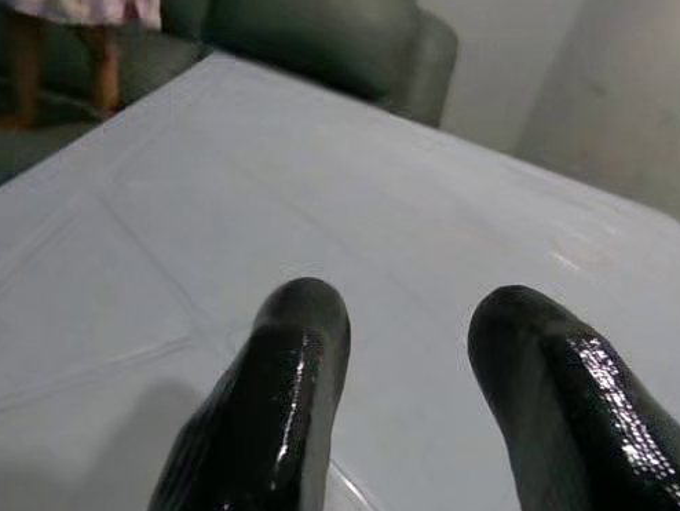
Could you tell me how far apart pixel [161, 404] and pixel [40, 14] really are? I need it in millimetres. 1063 millimeters.
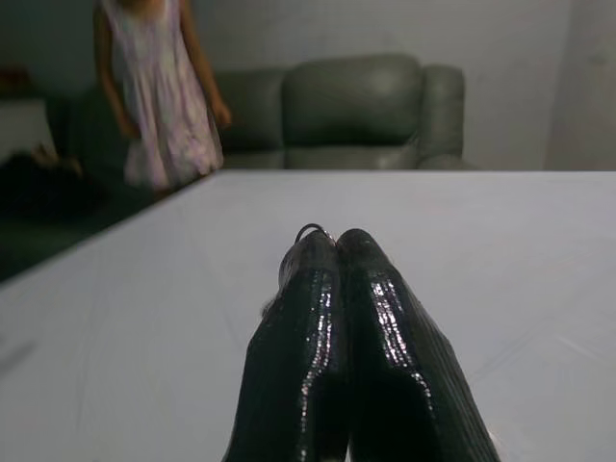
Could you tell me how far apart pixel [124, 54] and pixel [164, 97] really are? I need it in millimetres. 142 millimeters.
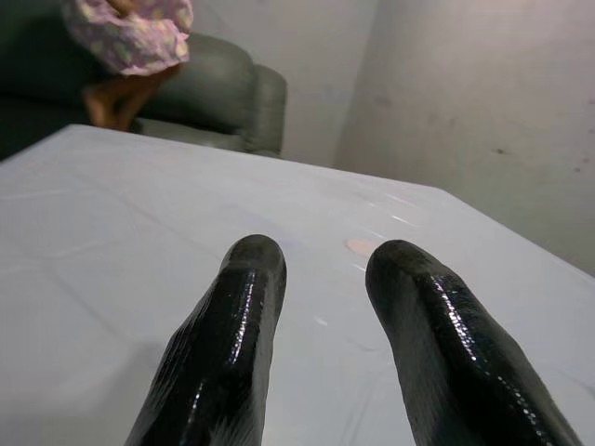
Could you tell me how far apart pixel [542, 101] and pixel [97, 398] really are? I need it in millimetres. 1048 millimeters.
